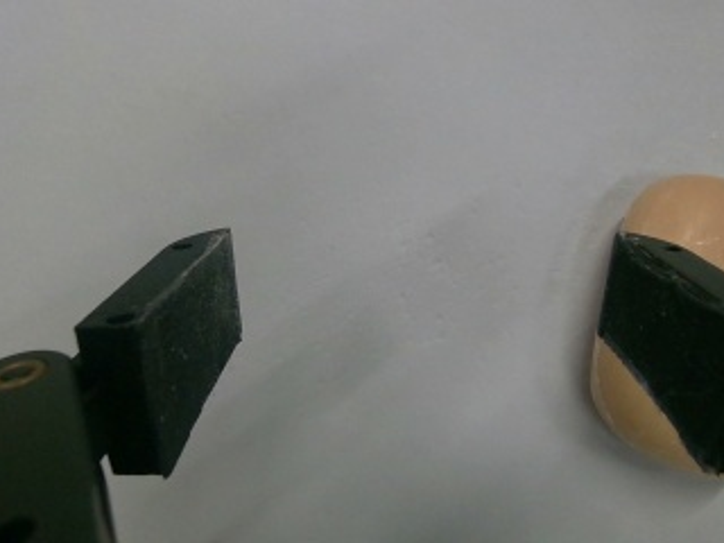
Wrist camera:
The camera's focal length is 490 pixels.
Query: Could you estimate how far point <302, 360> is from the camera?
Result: 146mm
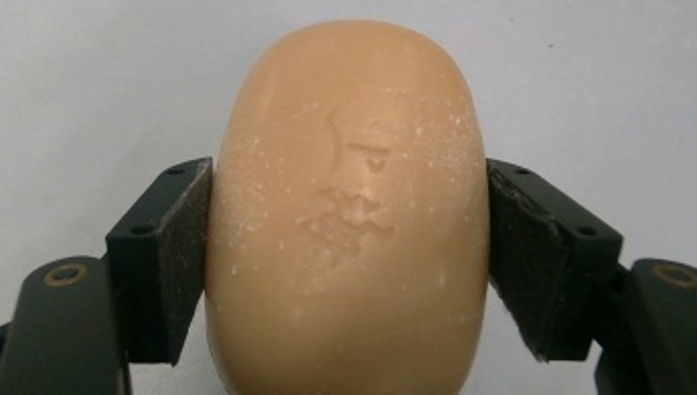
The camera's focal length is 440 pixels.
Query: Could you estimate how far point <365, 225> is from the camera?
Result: 75mm
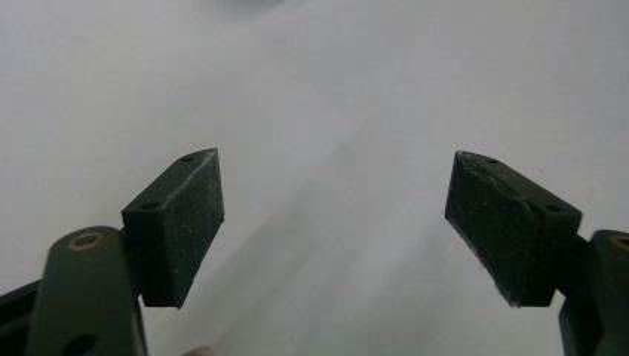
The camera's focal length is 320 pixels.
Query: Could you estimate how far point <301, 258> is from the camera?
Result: 145mm
